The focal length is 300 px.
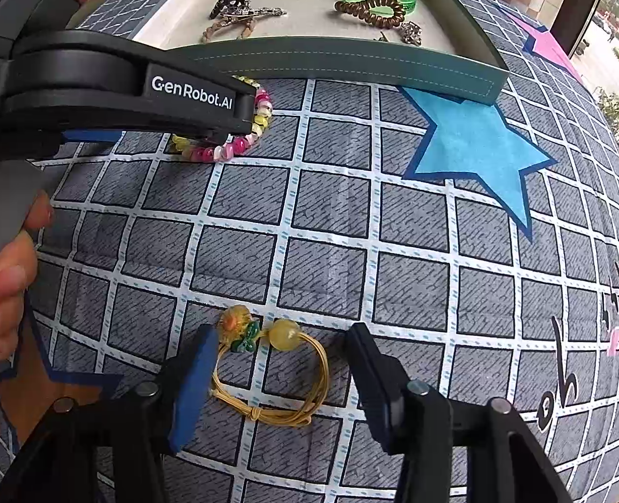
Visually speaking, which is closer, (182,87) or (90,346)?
(182,87)

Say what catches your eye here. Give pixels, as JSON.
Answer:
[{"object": "yellow cord bracelet", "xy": [273, 376]}]

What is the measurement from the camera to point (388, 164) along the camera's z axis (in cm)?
15.5

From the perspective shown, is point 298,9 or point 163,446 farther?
point 298,9

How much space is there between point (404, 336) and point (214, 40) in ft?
0.85

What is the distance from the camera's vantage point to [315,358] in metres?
0.12

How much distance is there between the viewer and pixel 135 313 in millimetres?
129

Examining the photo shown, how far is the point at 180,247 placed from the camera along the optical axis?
0.14m

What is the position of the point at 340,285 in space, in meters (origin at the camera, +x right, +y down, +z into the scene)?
(0.014, 0.015, 0.134)

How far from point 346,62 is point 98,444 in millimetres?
222

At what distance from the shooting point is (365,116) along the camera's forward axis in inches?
6.60

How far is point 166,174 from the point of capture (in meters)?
0.15

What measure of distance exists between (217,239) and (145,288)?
1.79 inches

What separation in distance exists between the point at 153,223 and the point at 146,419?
11.2cm

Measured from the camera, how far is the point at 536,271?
135 mm

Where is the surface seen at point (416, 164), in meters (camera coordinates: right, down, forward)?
(0.061, -0.049, 0.156)

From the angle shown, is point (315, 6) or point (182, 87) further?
point (315, 6)

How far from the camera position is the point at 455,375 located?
0.12 metres
